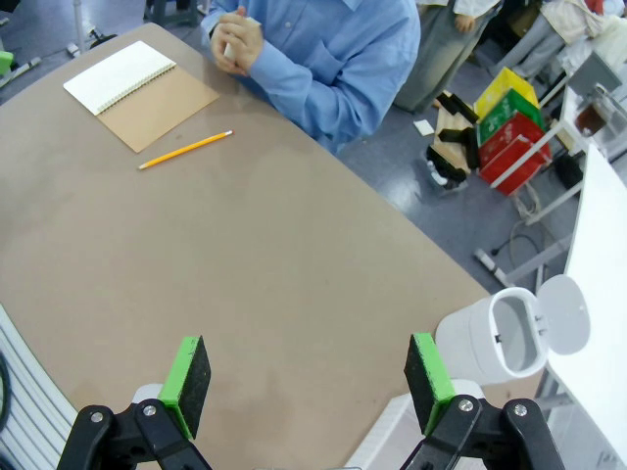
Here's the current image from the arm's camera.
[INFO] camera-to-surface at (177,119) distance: 58.9 centimetres.
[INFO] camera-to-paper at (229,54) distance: 56.6 centimetres.
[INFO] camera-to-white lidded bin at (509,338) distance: 53.1 centimetres.
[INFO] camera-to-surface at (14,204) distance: 43.5 centimetres.
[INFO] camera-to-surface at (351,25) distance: 55.3 centimetres.
